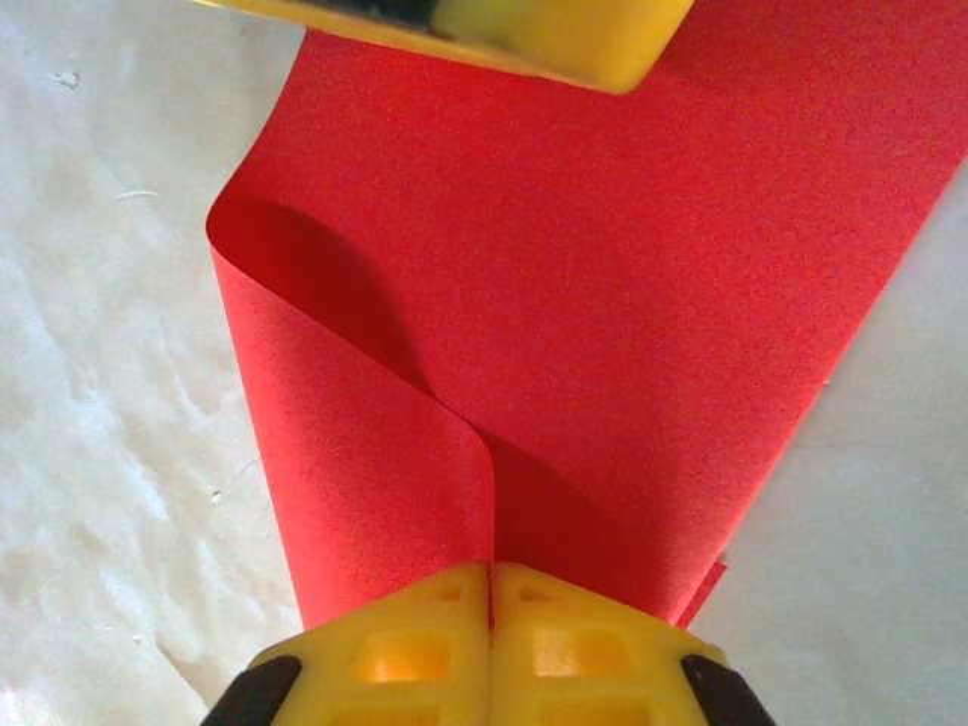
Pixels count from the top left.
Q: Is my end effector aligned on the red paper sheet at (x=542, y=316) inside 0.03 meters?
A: no
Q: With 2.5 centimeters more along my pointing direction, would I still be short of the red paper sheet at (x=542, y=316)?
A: no
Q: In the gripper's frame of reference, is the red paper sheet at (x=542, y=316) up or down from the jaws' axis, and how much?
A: up by 0.041 meters
